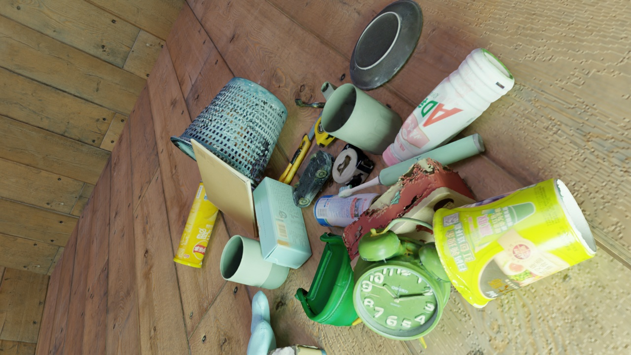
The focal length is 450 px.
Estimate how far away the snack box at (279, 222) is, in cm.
84.2
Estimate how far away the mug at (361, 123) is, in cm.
73.3
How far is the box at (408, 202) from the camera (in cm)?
58.9
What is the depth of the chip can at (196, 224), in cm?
115.0
